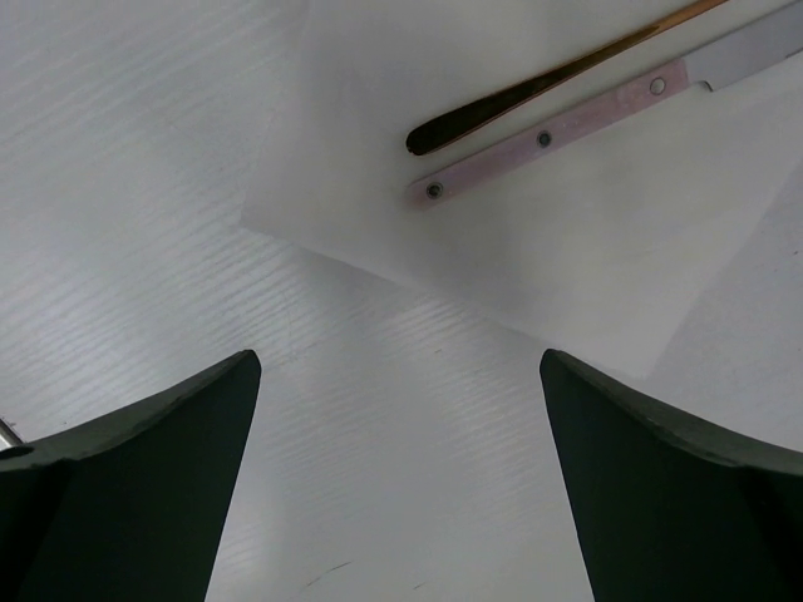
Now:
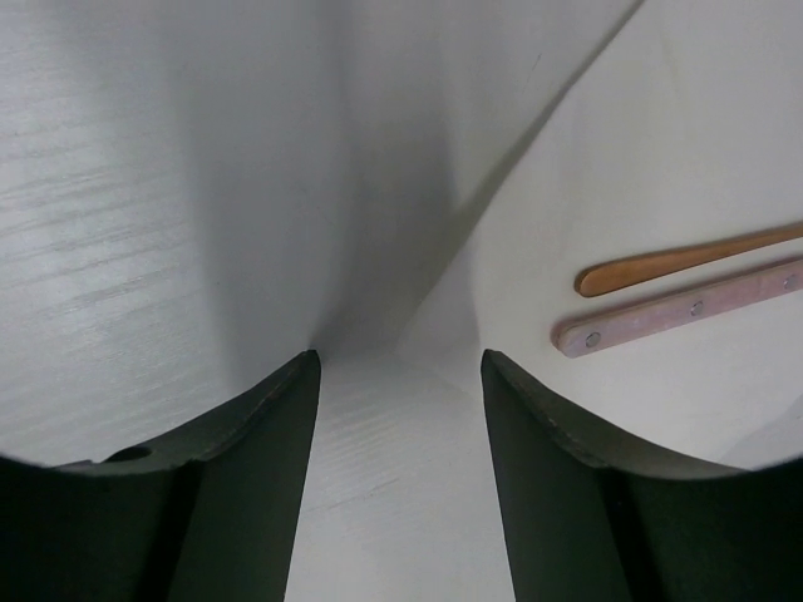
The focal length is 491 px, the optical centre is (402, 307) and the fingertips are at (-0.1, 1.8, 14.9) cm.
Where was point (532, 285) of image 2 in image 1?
[361, 154]
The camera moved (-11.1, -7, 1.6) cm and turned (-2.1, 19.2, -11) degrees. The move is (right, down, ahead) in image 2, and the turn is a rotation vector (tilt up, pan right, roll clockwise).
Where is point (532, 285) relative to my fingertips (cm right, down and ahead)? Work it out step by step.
Same point in image 1: (361, 154)
Lens distortion: small
Without the rotation = (361, 154) rotated by (2.1, -19.2, 11) degrees = (219, 99)
Disparity in x = 219 - 532 = -313 px
Pixels from centre = 219 - 402 = -183 px
Depth = (focal length * move right - pixels from centre * move ahead) / disparity = (491 * (-11.1) - (-183) * 1.6) / (-313) = (-5450.1 - (-292.8)) / (-313) = -5157.3 / (-313) = 16.5 cm
Right of the camera = (x - centre x) * depth / focal length = (532 - 402) * 16.5 / 491 = 4.4 cm
Down from the camera = (y - centre y) * depth / focal length = (285 - 307) * 16.5 / 491 = -0.7 cm
From the fingertips = (right, down, depth) - fingertips = (4.4, -0.7, 16.5) - (-0.1, 1.8, 14.9) = (4.5, -2.5, 1.6) cm
Would the fingertips close on that exact spot? no
